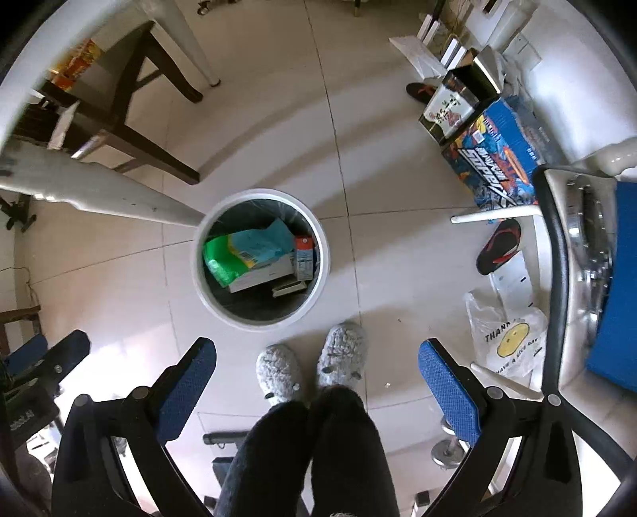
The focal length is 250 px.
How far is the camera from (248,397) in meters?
0.694

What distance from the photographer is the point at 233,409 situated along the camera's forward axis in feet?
2.289

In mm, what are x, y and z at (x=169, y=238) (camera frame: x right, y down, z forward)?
(-480, -110, 691)

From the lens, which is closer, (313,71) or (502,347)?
(502,347)

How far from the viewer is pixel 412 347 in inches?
26.39

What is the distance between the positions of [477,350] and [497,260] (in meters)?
0.294

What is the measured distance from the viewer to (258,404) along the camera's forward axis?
2.274 ft

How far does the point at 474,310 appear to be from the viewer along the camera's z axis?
63.1cm

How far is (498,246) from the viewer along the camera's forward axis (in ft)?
2.060

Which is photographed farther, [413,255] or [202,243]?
[413,255]

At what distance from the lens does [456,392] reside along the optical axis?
2.89 inches

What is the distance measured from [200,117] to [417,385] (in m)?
1.169

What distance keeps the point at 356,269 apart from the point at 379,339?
0.697ft

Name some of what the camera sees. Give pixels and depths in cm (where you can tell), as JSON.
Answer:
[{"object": "dark wooden chair", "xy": [118, 127]}, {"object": "white plastic bag", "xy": [506, 342], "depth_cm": 55.8}, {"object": "white box", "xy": [263, 275], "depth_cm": 49.4}, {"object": "sandal", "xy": [500, 247], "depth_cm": 62.7}, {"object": "small carton", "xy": [305, 259], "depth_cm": 49.0}, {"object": "teal packet", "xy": [259, 243], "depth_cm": 46.5}]

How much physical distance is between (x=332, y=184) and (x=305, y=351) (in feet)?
1.586

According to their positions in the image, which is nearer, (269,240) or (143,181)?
(269,240)

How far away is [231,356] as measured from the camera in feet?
2.271

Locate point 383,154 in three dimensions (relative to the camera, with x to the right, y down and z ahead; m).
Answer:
(0.199, -0.354, 0.659)
